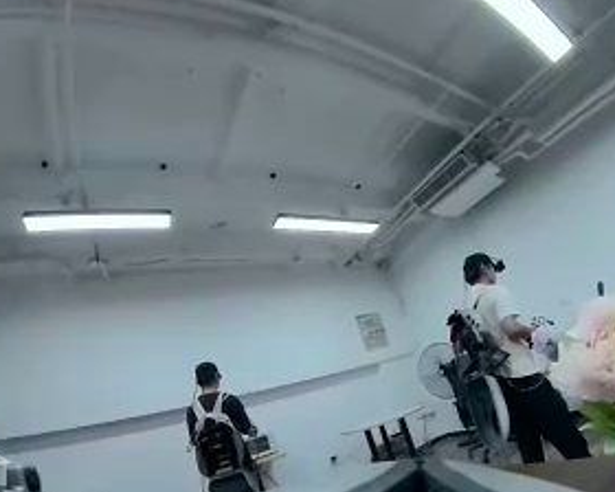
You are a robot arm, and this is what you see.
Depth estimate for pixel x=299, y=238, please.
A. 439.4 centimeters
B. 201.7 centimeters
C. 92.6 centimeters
A

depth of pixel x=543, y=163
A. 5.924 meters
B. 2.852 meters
B

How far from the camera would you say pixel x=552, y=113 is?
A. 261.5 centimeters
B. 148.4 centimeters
A

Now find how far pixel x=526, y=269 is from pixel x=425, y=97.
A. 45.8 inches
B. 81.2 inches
B

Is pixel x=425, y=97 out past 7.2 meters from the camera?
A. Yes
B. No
B

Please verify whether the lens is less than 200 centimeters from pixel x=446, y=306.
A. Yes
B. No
B

